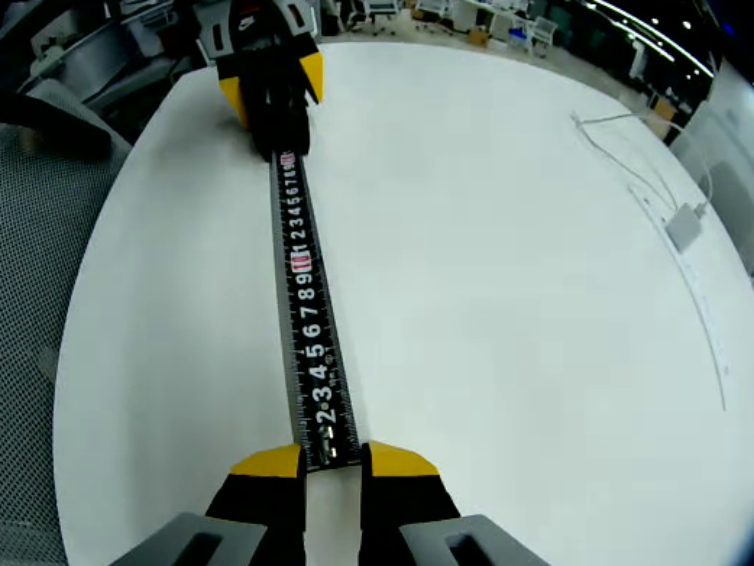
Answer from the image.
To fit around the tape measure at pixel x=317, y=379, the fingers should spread 2.6 centimetres.
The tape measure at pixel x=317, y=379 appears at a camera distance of 12.8 centimetres.
